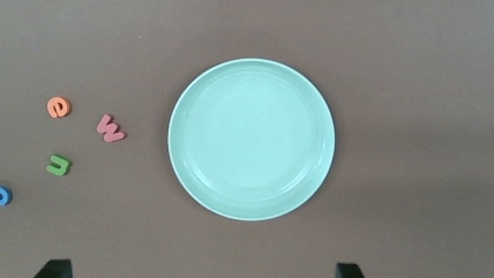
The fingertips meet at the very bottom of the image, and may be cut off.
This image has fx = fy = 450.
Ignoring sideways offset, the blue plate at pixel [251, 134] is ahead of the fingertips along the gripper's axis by 38.7 cm.
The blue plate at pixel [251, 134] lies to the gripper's right.
